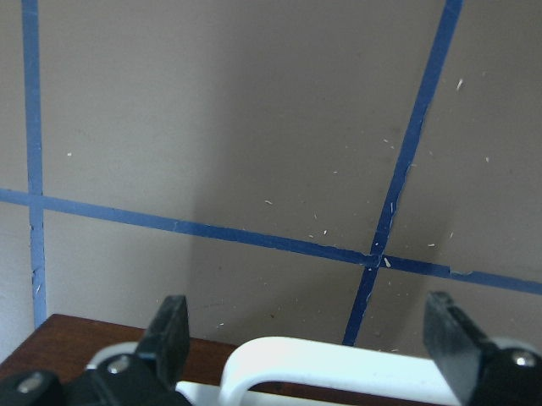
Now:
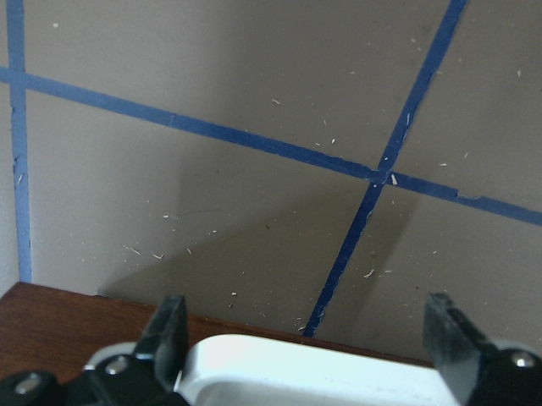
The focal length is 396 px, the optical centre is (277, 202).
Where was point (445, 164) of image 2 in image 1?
[433, 244]
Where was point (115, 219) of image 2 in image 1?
[127, 319]
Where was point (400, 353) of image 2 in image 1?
out of view
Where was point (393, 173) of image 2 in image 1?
[385, 257]
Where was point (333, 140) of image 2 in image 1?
[325, 232]
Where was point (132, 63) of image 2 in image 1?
[137, 180]
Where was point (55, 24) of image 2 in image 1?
[69, 154]
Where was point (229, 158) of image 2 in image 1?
[230, 255]
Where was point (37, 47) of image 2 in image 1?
[54, 174]
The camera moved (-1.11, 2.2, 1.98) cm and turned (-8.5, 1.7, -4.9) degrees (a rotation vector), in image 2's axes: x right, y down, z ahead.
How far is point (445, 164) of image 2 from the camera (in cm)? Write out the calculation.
Match in image 1: (433, 244)
Lens distortion: small
With the camera's turn undone = (433, 244) rotated by (8.5, -1.7, 4.9) degrees = (417, 197)
Parallax in y = 197 - 164 = 33 px
Pixels from centre = 197 - 202 = -5 px
Depth = (focal length * move down - pixels from centre * move ahead) / parallax = (396 * 2.2 - (-5) * 1.98) / 33 = (871.2 - (-9.9)) / 33 = 881.1 / 33 = 26.7 cm
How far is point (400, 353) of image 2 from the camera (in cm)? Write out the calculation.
Match in image 1: out of view, so can't triangulate
Depth by eye ≈ 34.5 cm
